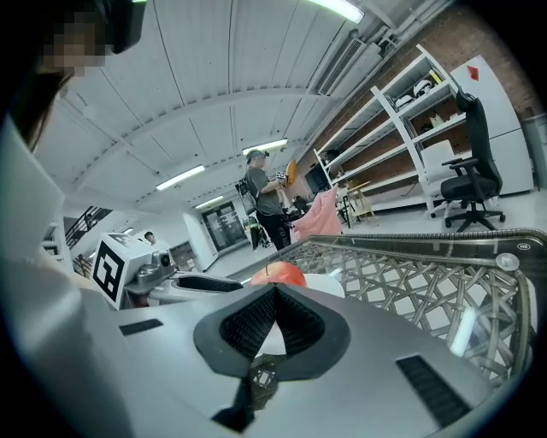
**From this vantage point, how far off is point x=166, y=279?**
0.4 feet.

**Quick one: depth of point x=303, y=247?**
1.5 feet.

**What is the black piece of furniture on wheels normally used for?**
sitting on

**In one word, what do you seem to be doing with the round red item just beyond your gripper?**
grasping

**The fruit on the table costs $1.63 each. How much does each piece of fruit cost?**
$1.63

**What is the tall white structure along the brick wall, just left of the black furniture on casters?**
a shelving unit

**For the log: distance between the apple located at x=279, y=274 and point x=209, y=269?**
16.3 feet.

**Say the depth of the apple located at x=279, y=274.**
0.5 feet.

